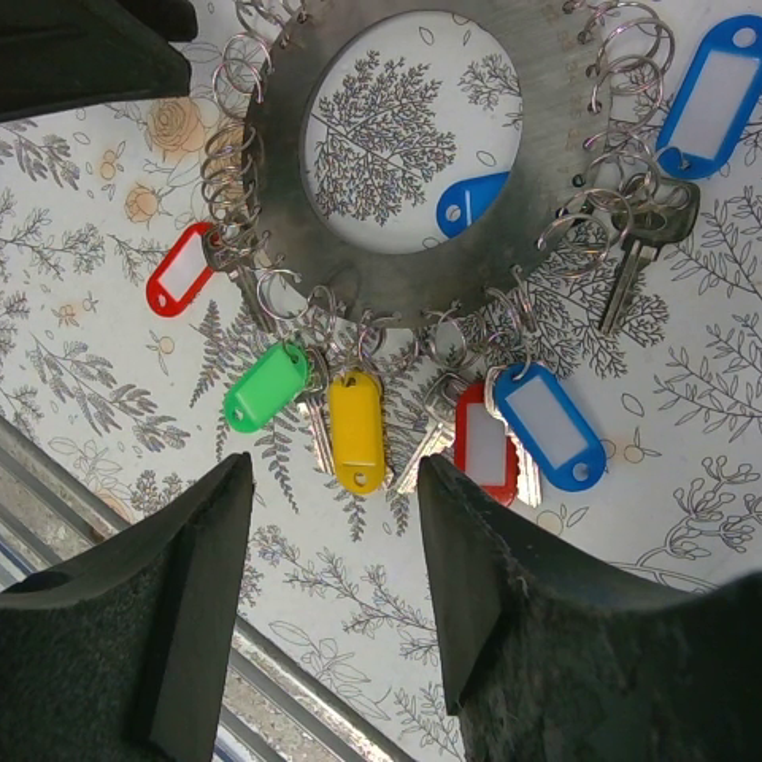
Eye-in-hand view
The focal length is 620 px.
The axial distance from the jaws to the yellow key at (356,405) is 6.9 centimetres.
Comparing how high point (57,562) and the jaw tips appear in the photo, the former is lower.
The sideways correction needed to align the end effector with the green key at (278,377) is 2.5 centimetres left.
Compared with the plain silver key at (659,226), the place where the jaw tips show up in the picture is lower.
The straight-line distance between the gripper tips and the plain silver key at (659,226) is 13.5 centimetres.
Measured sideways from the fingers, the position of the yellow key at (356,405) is 0.7 centimetres right.
